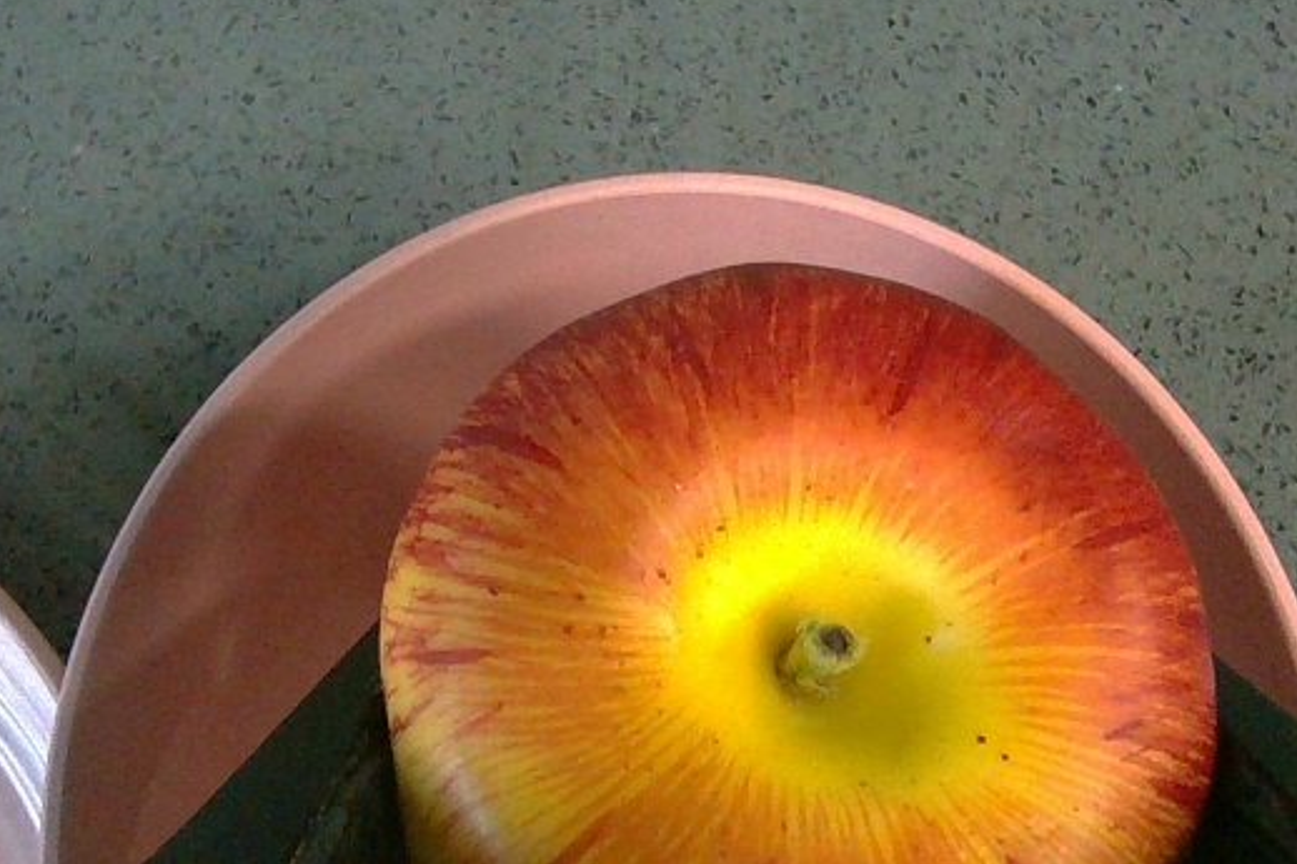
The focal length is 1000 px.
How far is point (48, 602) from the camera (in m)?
0.163
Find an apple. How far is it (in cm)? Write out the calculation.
Location: (794, 637)
Opposite edges: (381, 626), (1205, 626)
Apparent span = 1205 - 381 = 824 px
True span ≈ 6.2 cm
Depth = focal length * true span / apparent span = 1000 * 6.2 / 824 = 7.5 cm
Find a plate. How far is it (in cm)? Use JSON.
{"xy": [244, 572], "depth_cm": 12.0}
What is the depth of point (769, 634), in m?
0.074
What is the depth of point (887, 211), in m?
0.130
